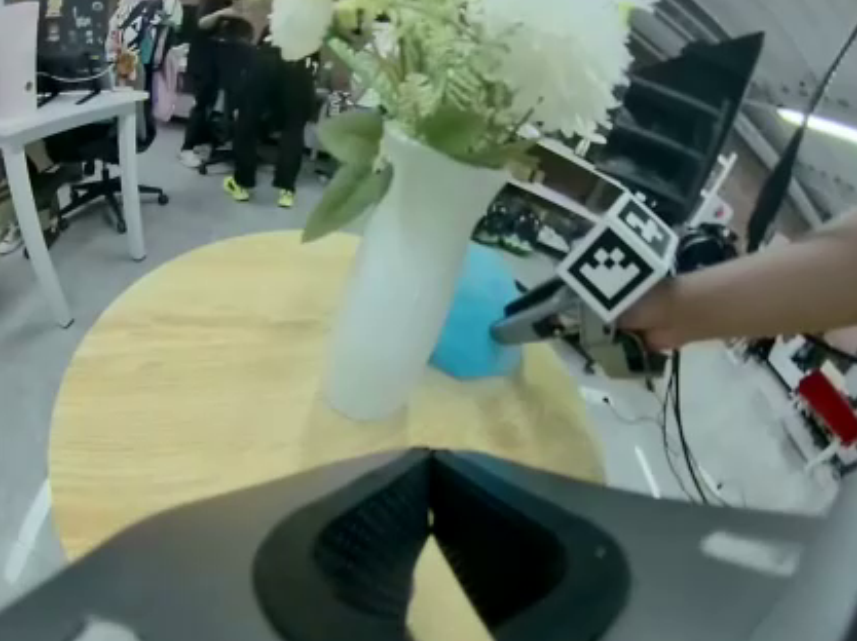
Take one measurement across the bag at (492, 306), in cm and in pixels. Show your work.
Physical span: about 15.2 cm
Edges: (467, 379), (508, 263)
Span in pixels = sqrt((508 - 467)^2 + (379 - 263)^2) = 123 px
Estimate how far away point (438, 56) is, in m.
0.102
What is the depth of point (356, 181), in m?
0.135
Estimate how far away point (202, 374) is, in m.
0.249
